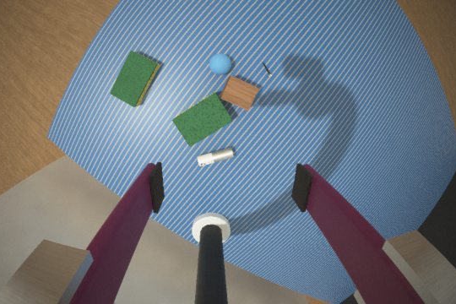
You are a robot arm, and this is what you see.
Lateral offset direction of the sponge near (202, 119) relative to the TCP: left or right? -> left
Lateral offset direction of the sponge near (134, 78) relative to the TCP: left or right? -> left
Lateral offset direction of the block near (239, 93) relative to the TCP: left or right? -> right
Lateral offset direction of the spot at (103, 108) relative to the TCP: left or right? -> left
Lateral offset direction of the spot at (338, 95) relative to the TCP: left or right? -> right
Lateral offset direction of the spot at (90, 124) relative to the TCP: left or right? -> left
